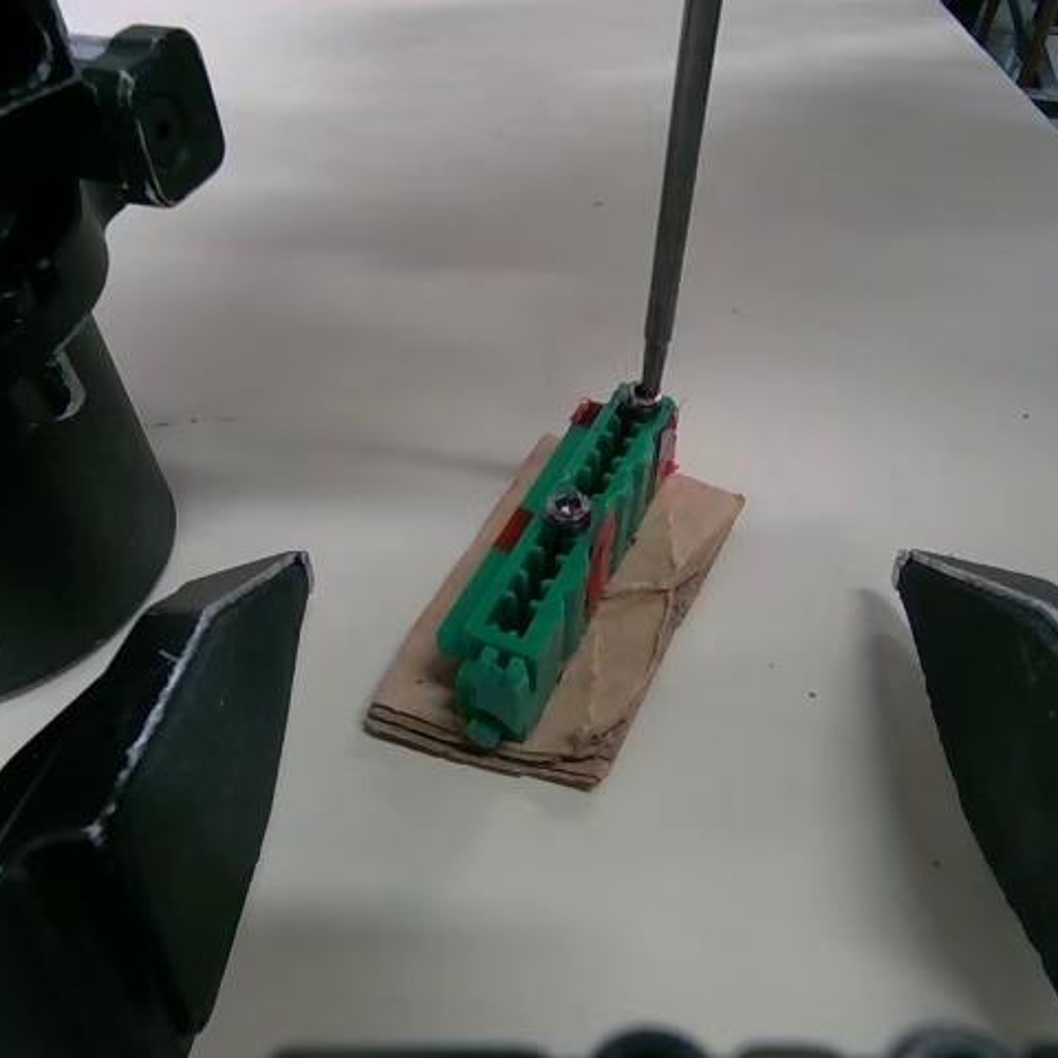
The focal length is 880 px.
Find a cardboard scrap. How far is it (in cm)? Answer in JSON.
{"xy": [594, 706], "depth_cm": 9.7}
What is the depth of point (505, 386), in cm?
13.7
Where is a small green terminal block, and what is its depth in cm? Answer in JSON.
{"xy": [516, 627], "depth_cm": 9.5}
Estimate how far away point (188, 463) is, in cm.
12.6
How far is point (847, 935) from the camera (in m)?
0.082
